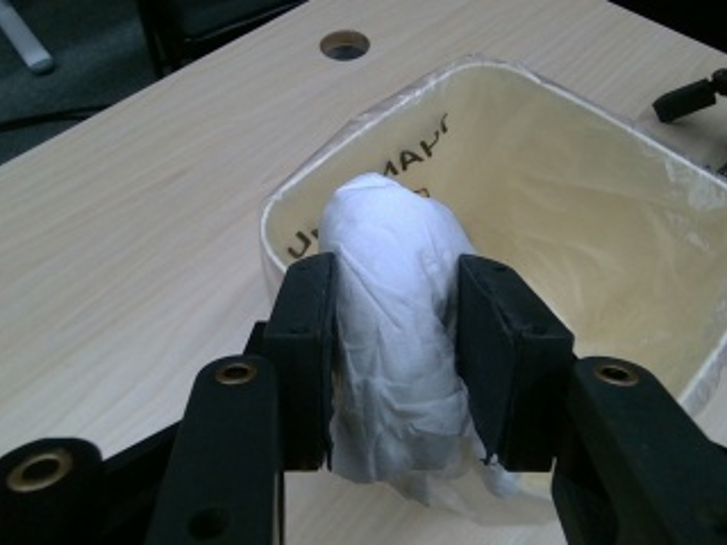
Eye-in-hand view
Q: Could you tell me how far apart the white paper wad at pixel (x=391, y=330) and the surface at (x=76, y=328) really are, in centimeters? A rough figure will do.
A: 30 centimeters
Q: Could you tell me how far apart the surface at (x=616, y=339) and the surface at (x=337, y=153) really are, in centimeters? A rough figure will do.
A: 19 centimeters
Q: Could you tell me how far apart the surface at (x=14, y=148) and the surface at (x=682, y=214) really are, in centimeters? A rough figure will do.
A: 160 centimeters
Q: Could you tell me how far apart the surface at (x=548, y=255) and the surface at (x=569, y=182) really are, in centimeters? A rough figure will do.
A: 6 centimeters
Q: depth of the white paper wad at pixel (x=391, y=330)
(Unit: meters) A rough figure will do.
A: 0.10 meters
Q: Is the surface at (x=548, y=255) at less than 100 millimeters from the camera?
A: no
